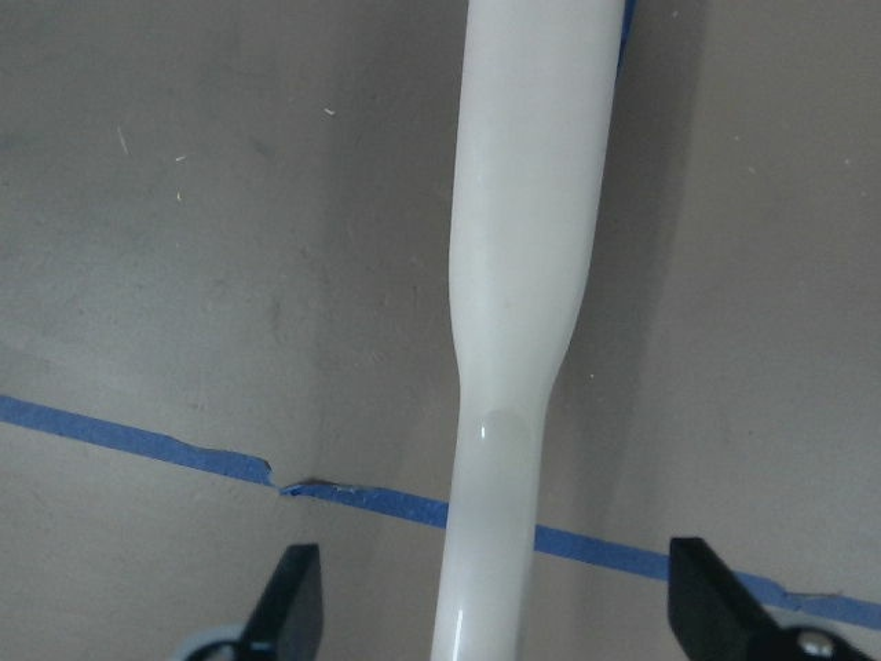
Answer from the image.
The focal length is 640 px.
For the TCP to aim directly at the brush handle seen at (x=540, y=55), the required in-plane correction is 1 cm to the right and 13 cm up.
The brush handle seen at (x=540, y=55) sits 16 cm from the camera.
